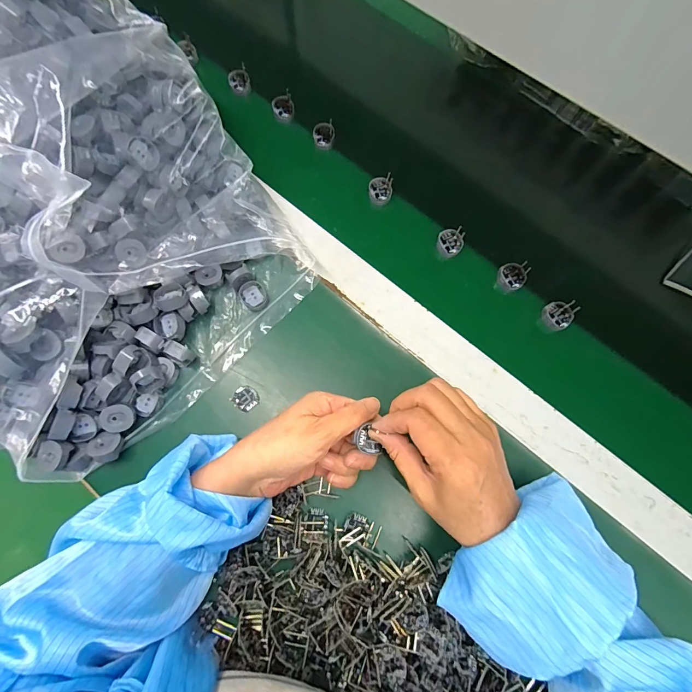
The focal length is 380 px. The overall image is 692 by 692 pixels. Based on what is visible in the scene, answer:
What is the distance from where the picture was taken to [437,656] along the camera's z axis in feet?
0.943

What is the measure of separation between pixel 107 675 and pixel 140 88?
0.471 m

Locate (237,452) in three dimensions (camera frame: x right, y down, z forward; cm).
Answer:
(-8.3, 8.1, 29.3)

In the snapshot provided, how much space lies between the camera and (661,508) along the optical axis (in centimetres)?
34.9

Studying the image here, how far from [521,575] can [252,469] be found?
0.634ft

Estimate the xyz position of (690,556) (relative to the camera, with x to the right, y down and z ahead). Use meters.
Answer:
(0.308, 0.188, 0.341)

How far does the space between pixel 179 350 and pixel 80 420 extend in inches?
4.13

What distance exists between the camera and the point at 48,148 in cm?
28.5

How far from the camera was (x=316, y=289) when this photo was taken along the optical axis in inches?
15.92

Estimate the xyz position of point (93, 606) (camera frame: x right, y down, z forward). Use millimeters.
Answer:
(-187, 193, 283)

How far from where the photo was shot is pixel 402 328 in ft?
1.301

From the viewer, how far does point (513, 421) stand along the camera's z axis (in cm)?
37.1

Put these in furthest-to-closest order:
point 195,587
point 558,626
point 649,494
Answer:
point 649,494 > point 195,587 > point 558,626

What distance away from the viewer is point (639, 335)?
0.717 metres

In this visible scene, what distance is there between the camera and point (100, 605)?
28.3 centimetres

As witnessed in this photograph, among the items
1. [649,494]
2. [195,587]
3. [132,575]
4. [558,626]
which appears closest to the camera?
[558,626]

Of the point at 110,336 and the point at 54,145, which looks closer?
the point at 54,145

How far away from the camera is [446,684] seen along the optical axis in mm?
298

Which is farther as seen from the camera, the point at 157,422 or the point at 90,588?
the point at 157,422

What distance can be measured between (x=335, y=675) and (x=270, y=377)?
257 mm

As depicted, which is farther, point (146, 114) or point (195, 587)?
point (146, 114)

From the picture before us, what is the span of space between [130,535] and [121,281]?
20.6 cm

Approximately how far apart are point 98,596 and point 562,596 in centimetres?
32.3
